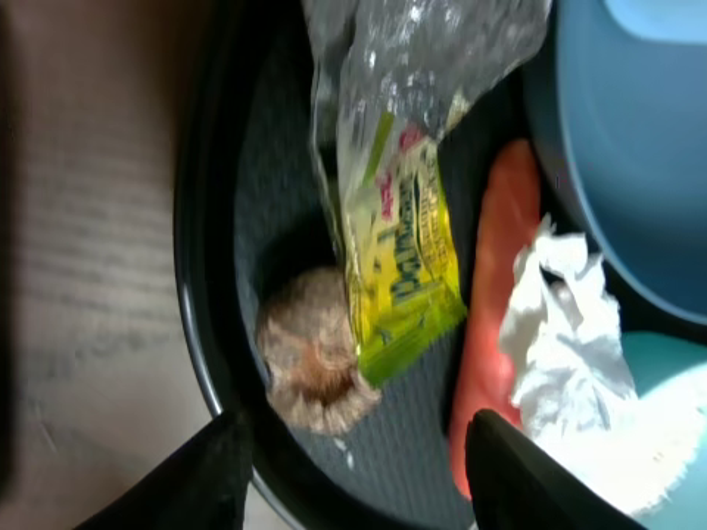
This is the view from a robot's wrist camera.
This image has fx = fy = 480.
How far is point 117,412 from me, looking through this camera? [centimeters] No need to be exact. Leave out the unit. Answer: 17
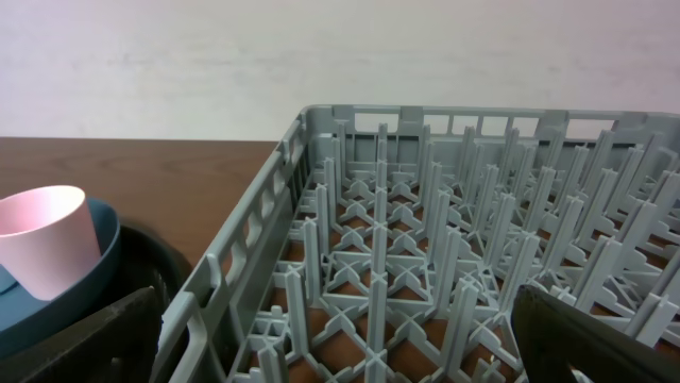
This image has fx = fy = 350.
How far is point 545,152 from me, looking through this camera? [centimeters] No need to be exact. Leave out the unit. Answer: 45
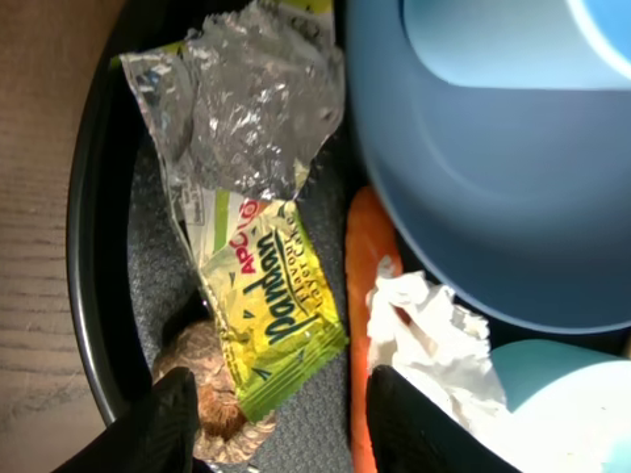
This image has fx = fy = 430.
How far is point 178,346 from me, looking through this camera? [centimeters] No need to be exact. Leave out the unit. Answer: 14
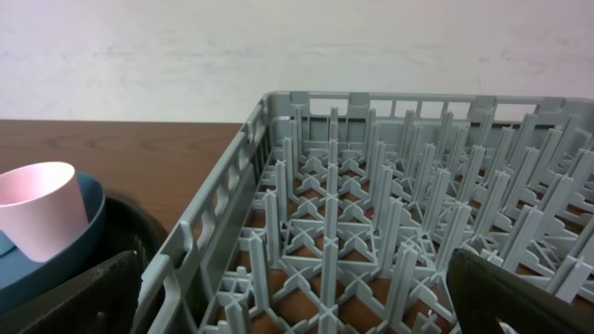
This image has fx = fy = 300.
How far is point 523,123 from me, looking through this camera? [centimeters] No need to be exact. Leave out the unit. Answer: 42
